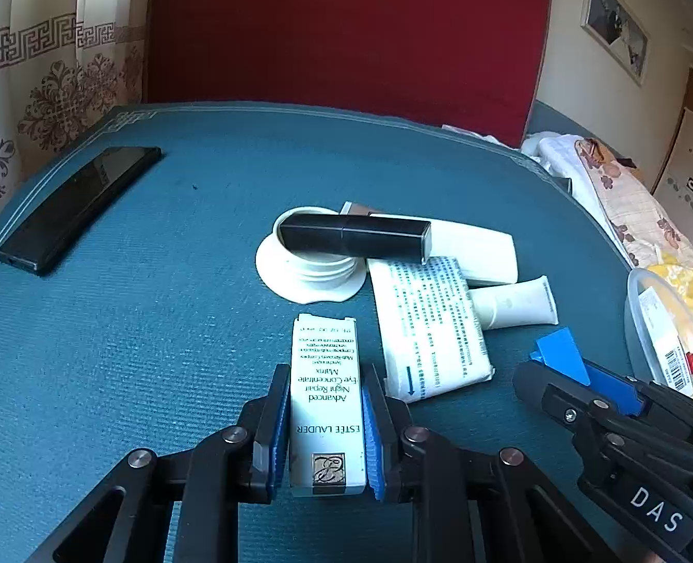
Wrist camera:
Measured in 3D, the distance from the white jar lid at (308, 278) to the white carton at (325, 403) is 8 cm.
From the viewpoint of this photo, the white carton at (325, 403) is 10 cm away.
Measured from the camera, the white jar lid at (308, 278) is 16 cm away.
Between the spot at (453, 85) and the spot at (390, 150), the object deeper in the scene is the spot at (453, 85).
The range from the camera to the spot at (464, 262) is 19 cm.
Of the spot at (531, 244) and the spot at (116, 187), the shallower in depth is the spot at (116, 187).
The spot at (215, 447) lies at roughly 7 cm from the camera.
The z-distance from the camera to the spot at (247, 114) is 36 cm.
